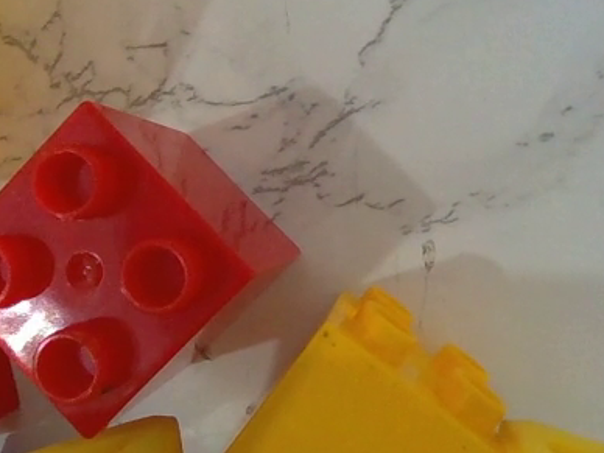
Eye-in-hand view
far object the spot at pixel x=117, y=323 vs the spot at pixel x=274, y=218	spot at pixel x=274, y=218
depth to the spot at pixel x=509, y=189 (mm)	108
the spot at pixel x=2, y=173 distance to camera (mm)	123
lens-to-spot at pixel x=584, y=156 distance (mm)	106
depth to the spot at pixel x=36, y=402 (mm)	123
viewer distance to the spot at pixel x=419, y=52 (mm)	109
